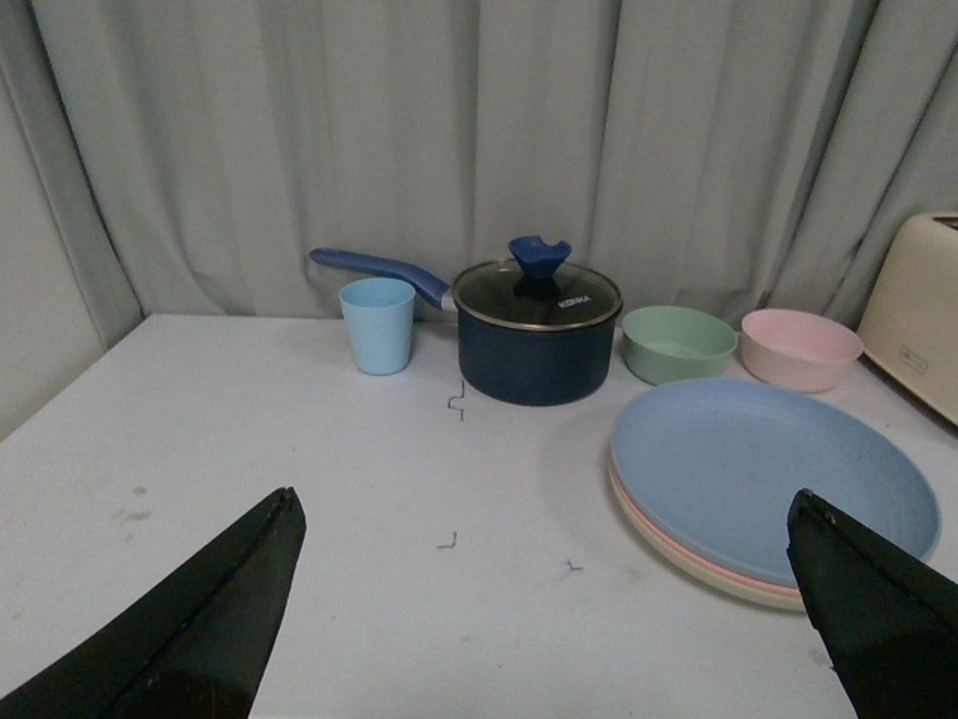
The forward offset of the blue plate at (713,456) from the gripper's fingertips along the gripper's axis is 32.2 centimeters.
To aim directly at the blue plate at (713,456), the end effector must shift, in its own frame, down.
